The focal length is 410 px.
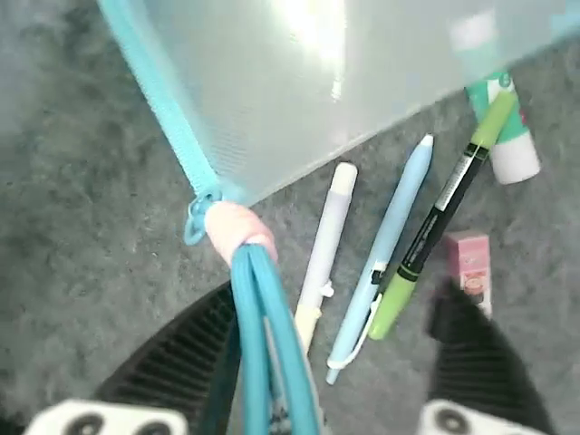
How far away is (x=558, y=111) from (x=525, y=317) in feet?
0.38

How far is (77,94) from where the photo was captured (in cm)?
19.4

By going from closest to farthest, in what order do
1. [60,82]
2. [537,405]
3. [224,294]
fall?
[537,405], [224,294], [60,82]

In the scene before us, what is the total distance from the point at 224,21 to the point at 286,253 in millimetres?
117

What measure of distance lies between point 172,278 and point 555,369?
22.8cm

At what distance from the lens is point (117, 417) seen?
7.2 cm

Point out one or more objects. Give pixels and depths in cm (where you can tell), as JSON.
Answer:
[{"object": "glue stick", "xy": [502, 135], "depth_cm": 19.5}, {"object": "pink eraser", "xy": [471, 268], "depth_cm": 21.1}, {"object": "pink bead", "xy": [236, 226]}, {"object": "blue cord", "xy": [262, 344]}, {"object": "pouch", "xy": [299, 82], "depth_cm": 19.9}, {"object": "light blue pen", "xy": [389, 231], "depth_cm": 21.3}]

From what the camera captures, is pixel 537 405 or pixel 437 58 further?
pixel 437 58

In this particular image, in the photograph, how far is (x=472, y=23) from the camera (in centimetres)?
19.9

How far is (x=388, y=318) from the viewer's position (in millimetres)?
219

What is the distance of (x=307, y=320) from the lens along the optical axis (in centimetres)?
21.6

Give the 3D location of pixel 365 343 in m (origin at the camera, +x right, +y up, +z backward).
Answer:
(0.038, -0.071, -0.232)

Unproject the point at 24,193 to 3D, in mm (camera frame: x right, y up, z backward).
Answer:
(-136, 12, -202)

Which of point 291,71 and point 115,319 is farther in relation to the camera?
point 115,319

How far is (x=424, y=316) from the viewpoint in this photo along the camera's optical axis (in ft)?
0.76

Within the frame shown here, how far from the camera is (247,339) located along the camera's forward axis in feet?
0.34

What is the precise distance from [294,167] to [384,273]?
7.6 centimetres

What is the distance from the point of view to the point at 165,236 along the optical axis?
0.693 ft
